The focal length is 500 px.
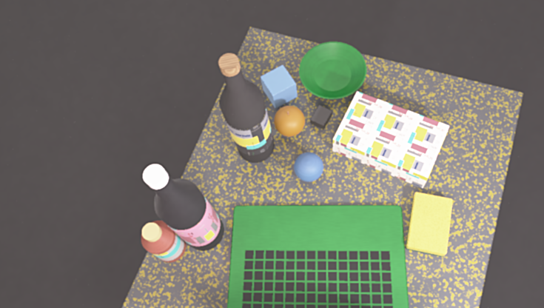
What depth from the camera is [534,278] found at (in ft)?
4.945

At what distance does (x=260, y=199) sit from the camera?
3.172 feet

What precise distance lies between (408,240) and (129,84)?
140.6 centimetres

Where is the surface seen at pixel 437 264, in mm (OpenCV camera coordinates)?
(297, 198, 881)

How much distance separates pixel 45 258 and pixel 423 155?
1.366 m

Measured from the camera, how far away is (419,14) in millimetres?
1944

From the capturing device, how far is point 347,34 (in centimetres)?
194.2

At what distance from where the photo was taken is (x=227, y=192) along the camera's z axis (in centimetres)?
98.0

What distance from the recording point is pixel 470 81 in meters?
1.021

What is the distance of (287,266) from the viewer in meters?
0.896

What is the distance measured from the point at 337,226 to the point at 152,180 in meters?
0.384

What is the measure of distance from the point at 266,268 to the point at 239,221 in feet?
0.341

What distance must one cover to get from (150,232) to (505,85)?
1460 mm

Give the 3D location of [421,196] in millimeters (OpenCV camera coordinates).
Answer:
(276, 79, 909)

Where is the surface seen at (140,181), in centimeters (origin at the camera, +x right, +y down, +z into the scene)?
(-47.1, 9.7, 178.3)

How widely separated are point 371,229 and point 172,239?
1.178 feet

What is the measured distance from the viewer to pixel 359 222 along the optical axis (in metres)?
0.915

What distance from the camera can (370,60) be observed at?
106.7cm
